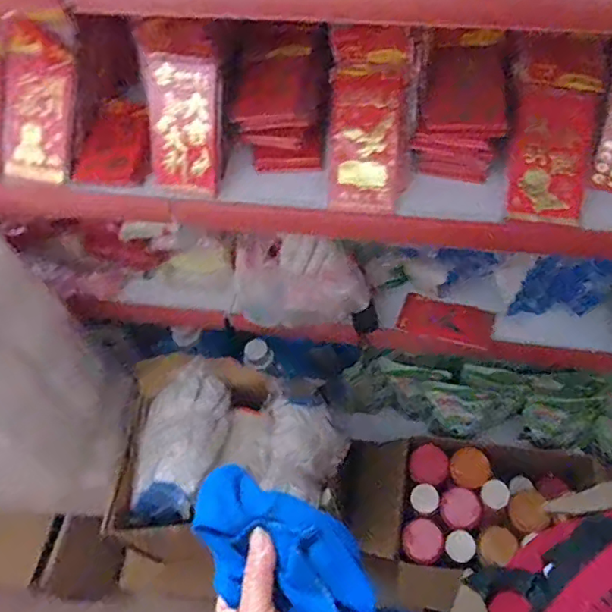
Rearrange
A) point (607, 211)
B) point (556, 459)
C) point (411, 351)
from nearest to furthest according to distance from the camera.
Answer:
1. point (607, 211)
2. point (411, 351)
3. point (556, 459)

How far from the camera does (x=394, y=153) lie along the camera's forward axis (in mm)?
673

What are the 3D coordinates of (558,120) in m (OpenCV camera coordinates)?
(0.312, -0.229, 0.636)

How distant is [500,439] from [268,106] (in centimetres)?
86.2

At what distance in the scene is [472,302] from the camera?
917 mm

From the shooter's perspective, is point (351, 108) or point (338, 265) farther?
point (338, 265)

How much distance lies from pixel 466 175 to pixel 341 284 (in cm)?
25.3

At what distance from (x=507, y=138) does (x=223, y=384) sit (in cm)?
60.5

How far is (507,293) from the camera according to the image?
2.898 feet

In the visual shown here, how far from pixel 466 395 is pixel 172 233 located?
2.149 ft

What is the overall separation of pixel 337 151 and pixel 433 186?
13.3 centimetres

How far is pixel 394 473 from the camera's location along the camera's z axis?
1096 millimetres

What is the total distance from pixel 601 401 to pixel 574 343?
0.725 ft

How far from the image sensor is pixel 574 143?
63.7cm

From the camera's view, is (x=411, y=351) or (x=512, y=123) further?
(x=411, y=351)

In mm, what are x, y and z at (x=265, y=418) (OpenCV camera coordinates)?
(-61, 187, 942)

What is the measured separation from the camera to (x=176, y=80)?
0.679m

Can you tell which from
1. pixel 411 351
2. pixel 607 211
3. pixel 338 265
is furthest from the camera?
pixel 411 351

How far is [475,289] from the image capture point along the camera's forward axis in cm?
90.0

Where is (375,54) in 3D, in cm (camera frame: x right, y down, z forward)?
(8.9, -31.7, 67.2)

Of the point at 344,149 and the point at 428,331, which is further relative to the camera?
the point at 428,331

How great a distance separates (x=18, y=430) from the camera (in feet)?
2.865

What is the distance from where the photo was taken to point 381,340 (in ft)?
3.480
